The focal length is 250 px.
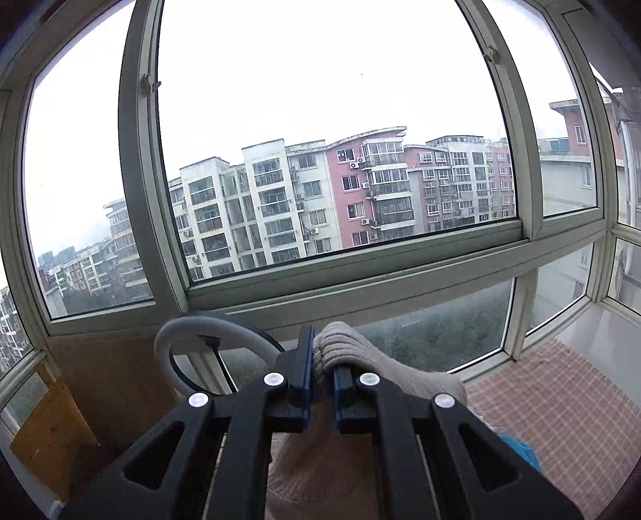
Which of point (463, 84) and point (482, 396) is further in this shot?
point (482, 396)

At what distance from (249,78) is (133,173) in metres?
0.28

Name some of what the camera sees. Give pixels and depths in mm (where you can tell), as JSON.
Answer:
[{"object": "beige knit sweater", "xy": [361, 356], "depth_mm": 95}, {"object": "window", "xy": [321, 160]}]

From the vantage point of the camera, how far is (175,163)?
0.39m

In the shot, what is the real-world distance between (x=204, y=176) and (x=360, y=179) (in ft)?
0.97

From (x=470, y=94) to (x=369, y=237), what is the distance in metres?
0.45

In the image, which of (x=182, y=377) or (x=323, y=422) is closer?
(x=323, y=422)

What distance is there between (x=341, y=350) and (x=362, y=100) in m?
0.46

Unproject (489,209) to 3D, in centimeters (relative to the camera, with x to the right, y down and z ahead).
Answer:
(41.3, -13.6, 49.7)

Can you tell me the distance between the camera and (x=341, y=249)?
485 mm

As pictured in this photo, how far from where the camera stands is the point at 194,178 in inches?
15.86

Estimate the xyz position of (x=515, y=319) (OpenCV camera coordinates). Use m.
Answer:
(0.610, 0.172, 0.589)

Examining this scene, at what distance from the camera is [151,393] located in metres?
0.41

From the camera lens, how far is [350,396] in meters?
0.07

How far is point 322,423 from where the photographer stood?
0.304 ft

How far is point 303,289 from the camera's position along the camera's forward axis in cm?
47.0

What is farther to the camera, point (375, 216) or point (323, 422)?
point (375, 216)

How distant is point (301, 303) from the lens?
0.44 meters
